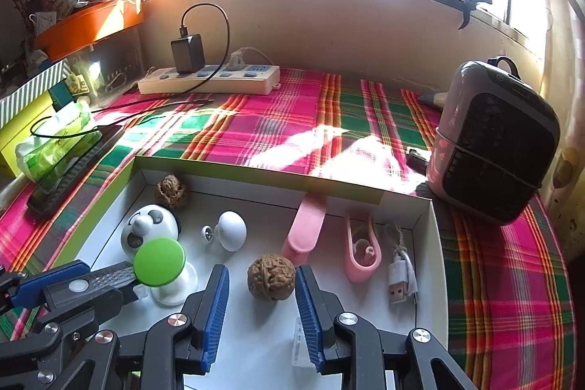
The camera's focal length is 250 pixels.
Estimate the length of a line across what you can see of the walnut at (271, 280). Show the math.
Real size ≈ 2.7 cm
Endpoints: (271, 254), (271, 300)
Size in the image = 300 − 254 = 46 px
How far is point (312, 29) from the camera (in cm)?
36.8
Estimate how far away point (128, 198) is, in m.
0.196
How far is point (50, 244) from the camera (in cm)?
18.2
